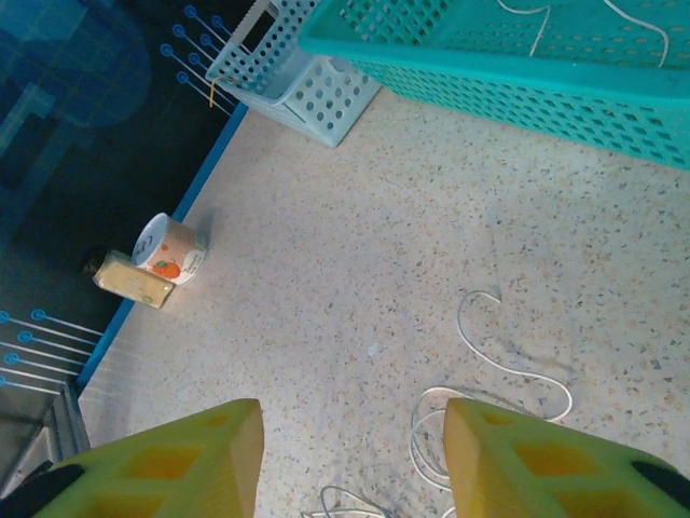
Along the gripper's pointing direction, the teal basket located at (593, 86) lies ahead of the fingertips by 9.7 centimeters.
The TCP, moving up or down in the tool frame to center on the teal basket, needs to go 6.3 centimeters up.
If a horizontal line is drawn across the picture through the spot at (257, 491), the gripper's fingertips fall above it.
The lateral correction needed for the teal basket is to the right.
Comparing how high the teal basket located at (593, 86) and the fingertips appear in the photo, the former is higher.
